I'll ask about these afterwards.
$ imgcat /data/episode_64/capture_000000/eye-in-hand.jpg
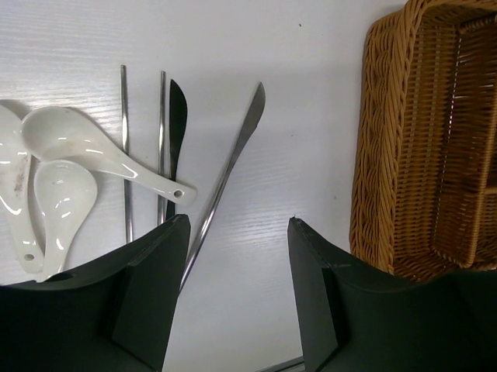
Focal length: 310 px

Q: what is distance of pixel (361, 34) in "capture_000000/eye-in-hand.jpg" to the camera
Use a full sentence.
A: Pixel (361, 34) in "capture_000000/eye-in-hand.jpg" is at a depth of 29.5 centimetres.
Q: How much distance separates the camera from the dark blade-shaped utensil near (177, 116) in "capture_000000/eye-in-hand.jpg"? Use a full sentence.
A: The range from the camera to the dark blade-shaped utensil near (177, 116) in "capture_000000/eye-in-hand.jpg" is 25.6 centimetres.
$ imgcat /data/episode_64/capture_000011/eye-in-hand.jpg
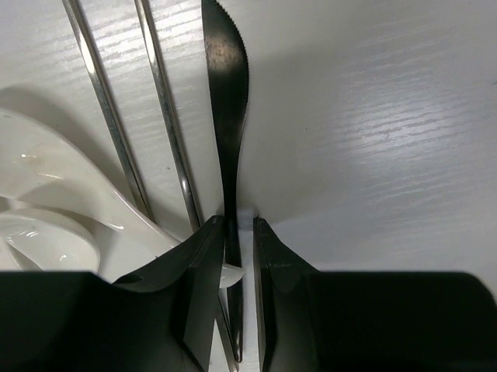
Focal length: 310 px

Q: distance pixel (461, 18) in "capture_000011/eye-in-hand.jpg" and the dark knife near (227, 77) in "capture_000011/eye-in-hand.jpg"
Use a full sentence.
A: The segment joining pixel (461, 18) in "capture_000011/eye-in-hand.jpg" and the dark knife near (227, 77) in "capture_000011/eye-in-hand.jpg" has a length of 8.3 centimetres.
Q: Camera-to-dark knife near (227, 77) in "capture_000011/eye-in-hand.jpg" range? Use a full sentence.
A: The dark knife near (227, 77) in "capture_000011/eye-in-hand.jpg" has a depth from the camera of 11.3 centimetres.
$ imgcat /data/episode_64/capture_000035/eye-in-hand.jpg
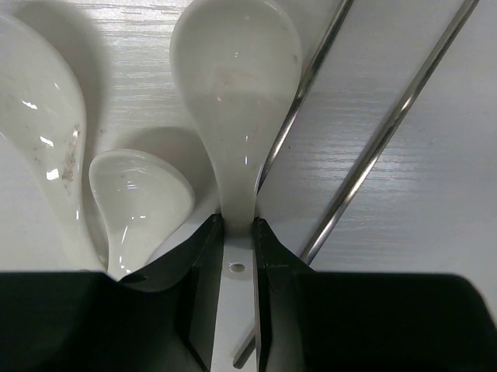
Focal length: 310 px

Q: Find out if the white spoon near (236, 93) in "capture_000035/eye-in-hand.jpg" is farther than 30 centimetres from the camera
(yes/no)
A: no
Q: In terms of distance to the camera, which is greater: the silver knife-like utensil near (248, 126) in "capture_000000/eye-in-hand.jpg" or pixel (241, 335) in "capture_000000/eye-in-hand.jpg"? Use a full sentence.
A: Comparing pixel (241, 335) in "capture_000000/eye-in-hand.jpg" and the silver knife-like utensil near (248, 126) in "capture_000000/eye-in-hand.jpg", the more distant object is pixel (241, 335) in "capture_000000/eye-in-hand.jpg".
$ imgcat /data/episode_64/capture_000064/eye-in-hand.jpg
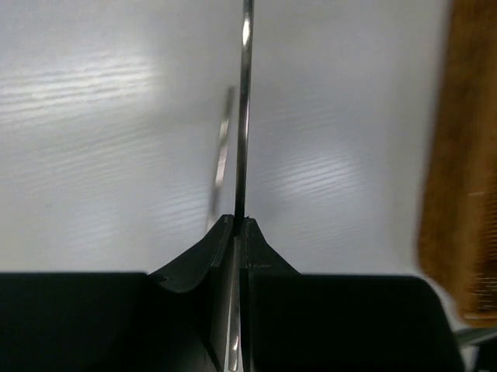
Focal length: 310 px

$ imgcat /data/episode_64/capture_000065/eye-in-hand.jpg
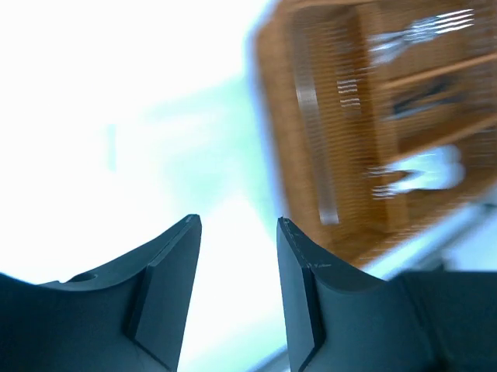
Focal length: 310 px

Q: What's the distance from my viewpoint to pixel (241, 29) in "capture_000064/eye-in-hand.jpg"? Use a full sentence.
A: Pixel (241, 29) in "capture_000064/eye-in-hand.jpg" sits 18.7 centimetres from the camera.
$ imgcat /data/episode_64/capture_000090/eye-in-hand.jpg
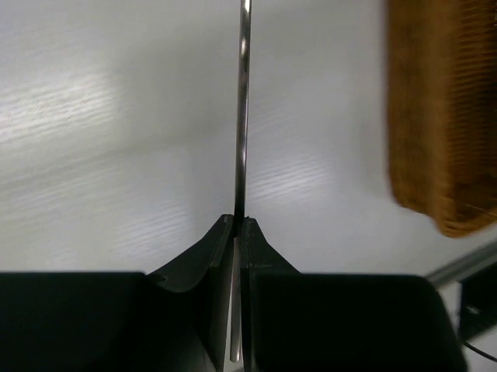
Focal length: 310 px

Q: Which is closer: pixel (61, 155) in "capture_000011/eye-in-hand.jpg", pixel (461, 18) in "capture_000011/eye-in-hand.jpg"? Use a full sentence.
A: Between pixel (61, 155) in "capture_000011/eye-in-hand.jpg" and pixel (461, 18) in "capture_000011/eye-in-hand.jpg", the lens is nearest to pixel (461, 18) in "capture_000011/eye-in-hand.jpg".
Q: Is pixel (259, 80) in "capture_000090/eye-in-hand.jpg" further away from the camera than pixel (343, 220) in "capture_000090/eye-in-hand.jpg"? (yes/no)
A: no
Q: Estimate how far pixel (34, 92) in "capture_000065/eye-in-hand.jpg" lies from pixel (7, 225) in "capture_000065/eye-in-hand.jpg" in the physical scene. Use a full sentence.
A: The real-world distance between pixel (7, 225) in "capture_000065/eye-in-hand.jpg" and pixel (34, 92) in "capture_000065/eye-in-hand.jpg" is approximately 10.7 centimetres.
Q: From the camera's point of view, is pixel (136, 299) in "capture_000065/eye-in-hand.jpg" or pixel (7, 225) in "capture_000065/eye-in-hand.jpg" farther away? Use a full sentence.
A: Of pixel (7, 225) in "capture_000065/eye-in-hand.jpg" and pixel (136, 299) in "capture_000065/eye-in-hand.jpg", the camera is farther from pixel (7, 225) in "capture_000065/eye-in-hand.jpg".
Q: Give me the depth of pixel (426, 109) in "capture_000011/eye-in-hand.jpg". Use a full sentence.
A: The picture puts pixel (426, 109) in "capture_000011/eye-in-hand.jpg" at a depth of 12.0 centimetres.
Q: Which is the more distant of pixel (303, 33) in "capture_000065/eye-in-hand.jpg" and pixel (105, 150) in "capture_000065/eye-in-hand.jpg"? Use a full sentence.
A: Of the two, pixel (303, 33) in "capture_000065/eye-in-hand.jpg" and pixel (105, 150) in "capture_000065/eye-in-hand.jpg", the farther is pixel (303, 33) in "capture_000065/eye-in-hand.jpg".
